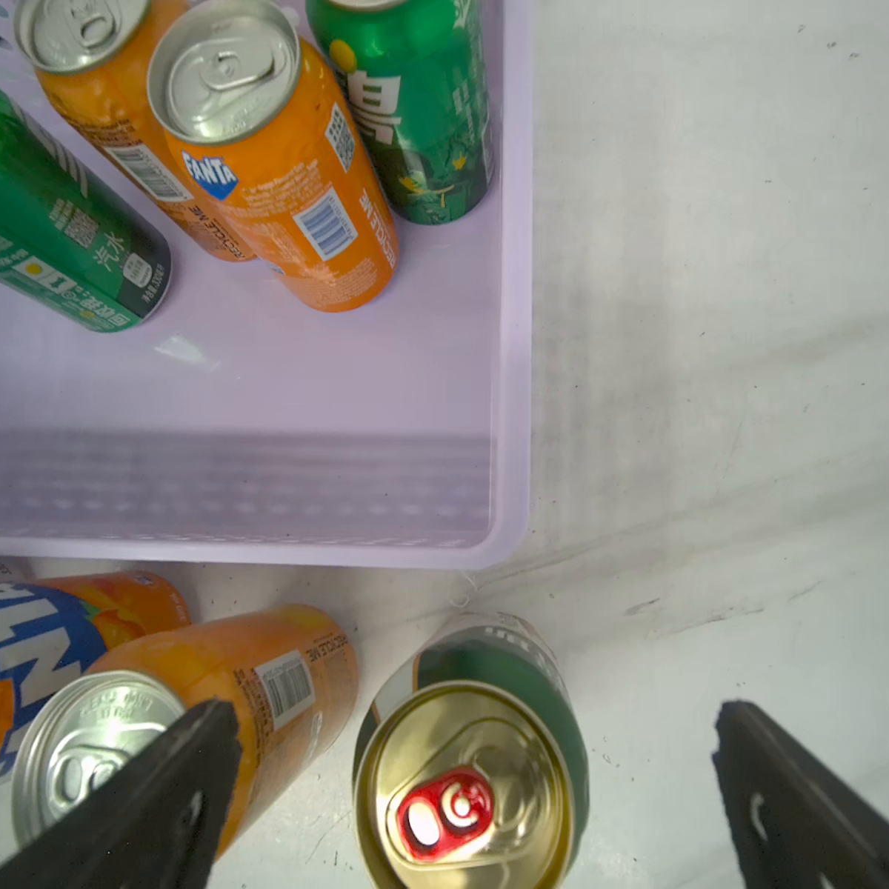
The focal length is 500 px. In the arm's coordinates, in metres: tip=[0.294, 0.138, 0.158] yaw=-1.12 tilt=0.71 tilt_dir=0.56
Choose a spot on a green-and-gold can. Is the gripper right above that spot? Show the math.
Green-and-gold can: pixel (470, 785)
Spot straight below the gripper: (491, 688)
Gap right in the picture ≈ -0.005 m
Gap up in the picture ≈ -0.020 m
Picture right, in the arm's axes = (cos(yaw), sin(yaw)) = (cos(-1.12), sin(-1.12)) = (0.436, -0.900)
Picture up, in the arm's axes = (-sin(yaw), cos(yaw)) = (0.900, 0.436)
Move = gap right * picture right + gap up * picture up = -0.005 * (0.436, -0.900) + (-0.020) * (0.900, 0.436) = (-0.020, -0.004) m
Target = tip + move = (0.294, 0.138) + (-0.020, -0.004) = (0.274, 0.134) m
Distance to move = sqrt((-0.020)^2 + (-0.004)^2) = 0.02040 m
Lined up (within 0.02 m)? 0.02040 >= 0.02, so no
